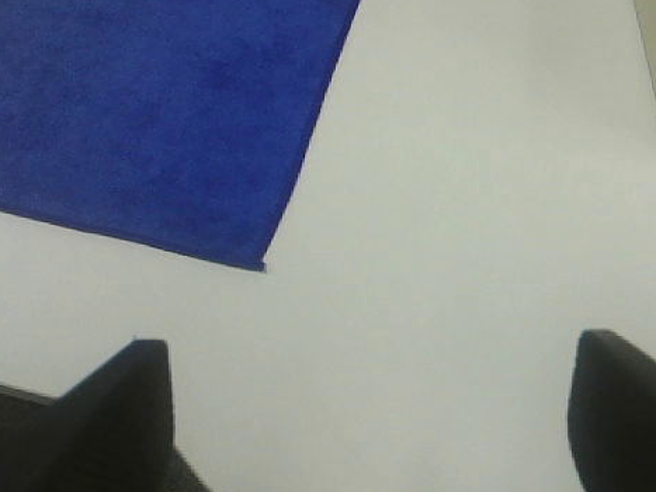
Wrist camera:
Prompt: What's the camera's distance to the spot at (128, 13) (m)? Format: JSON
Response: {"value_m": 0.472}

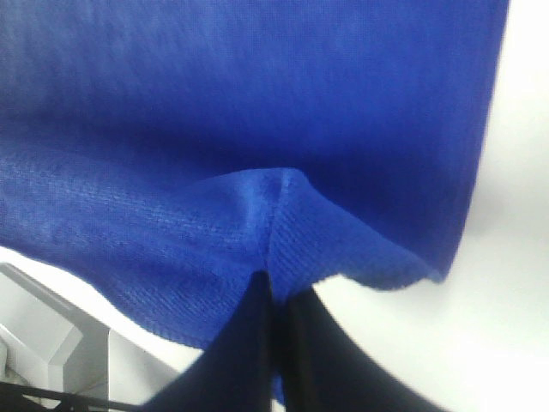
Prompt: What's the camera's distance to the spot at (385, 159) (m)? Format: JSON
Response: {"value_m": 0.163}

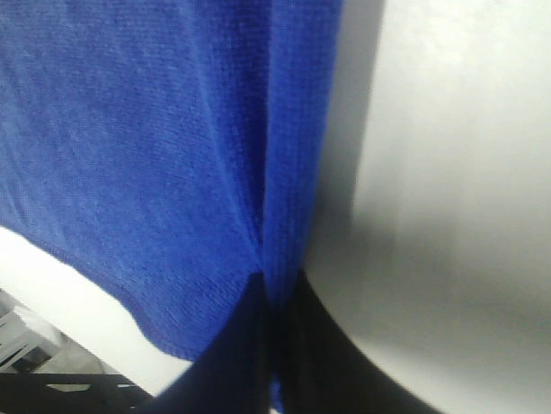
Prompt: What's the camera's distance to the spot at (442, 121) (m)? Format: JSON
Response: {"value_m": 0.072}

